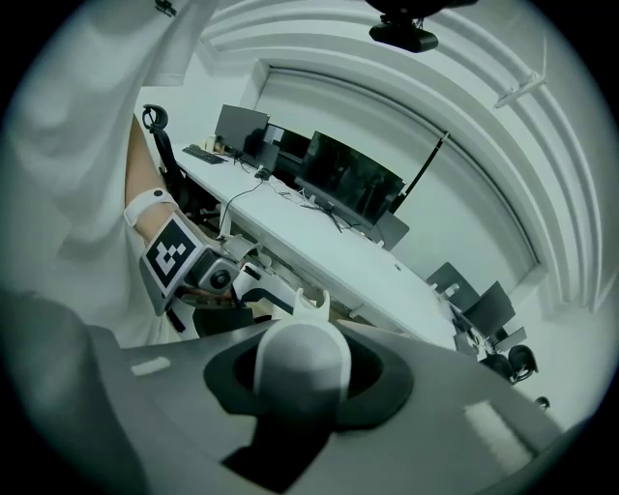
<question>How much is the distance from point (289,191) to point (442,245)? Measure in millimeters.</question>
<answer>roughly 1388 mm</answer>
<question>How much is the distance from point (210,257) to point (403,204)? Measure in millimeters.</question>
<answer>roughly 1355 mm</answer>
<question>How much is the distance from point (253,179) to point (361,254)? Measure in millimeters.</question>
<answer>roughly 884 mm</answer>
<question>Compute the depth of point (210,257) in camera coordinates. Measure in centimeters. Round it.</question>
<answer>About 10 cm.</answer>
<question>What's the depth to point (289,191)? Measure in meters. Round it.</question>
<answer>Its depth is about 1.05 m.</answer>
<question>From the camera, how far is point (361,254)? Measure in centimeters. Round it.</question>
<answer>Depth: 82 cm.</answer>
